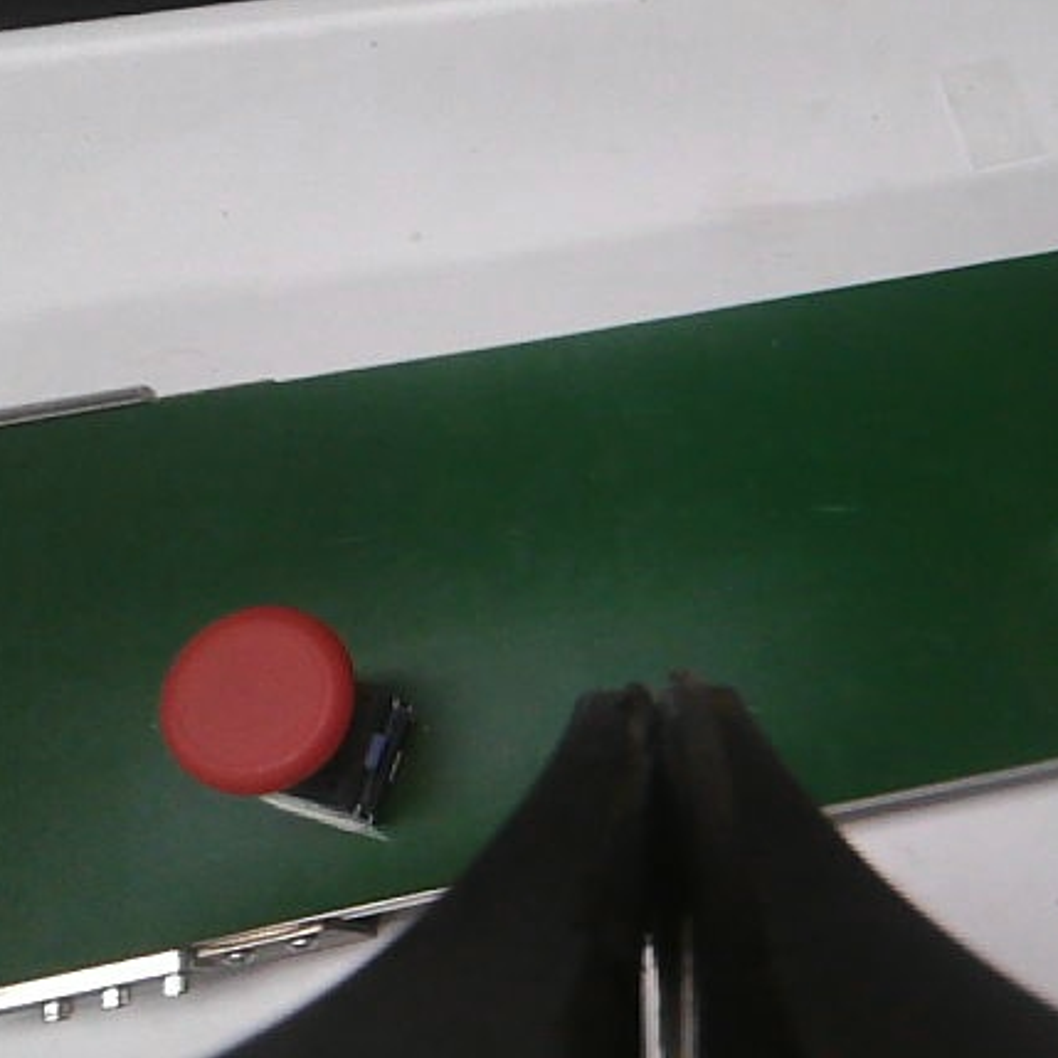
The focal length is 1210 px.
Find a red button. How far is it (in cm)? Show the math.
Pixel: (255, 696)
Endpoints: (161, 700), (353, 700)
Span in pixels = 353 - 161 = 192 px
True span ~ 4.1 cm
Distance = focal length * true span / span in pixels = 1210 * 4.1 / 192 = 25.8 cm
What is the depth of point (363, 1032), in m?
0.063
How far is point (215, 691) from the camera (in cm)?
26.3
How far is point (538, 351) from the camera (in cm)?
35.2
